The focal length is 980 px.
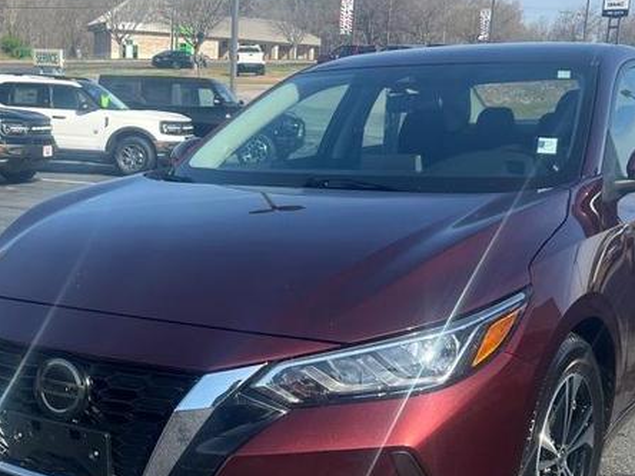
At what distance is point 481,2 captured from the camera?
7320 cm

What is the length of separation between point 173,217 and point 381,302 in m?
1.03

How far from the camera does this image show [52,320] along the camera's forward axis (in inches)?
110

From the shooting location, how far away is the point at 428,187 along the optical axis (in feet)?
12.0

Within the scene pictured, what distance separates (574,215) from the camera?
3323 mm

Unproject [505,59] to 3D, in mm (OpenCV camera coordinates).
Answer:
(813, -773, 4410)

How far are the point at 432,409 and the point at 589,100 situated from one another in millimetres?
1866

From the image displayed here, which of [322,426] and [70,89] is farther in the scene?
[70,89]

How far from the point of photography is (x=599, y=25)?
2432 inches

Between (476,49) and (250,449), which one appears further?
(476,49)

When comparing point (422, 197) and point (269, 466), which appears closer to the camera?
point (269, 466)

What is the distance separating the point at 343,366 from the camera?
2536mm

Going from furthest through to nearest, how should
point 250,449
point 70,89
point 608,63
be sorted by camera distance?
point 70,89 → point 608,63 → point 250,449

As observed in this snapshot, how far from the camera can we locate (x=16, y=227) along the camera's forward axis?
3548 mm

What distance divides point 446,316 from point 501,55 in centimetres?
215

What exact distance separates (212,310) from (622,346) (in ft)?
5.40

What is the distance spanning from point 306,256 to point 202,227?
491 mm

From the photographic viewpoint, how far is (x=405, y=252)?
289 centimetres

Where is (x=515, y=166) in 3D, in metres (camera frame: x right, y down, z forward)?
(0.74, -0.26, 3.76)

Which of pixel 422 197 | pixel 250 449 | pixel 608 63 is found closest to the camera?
pixel 250 449

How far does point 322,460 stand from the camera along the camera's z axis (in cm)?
247

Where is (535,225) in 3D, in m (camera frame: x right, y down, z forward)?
(0.68, -0.04, 3.14)

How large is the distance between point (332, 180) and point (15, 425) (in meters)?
1.61
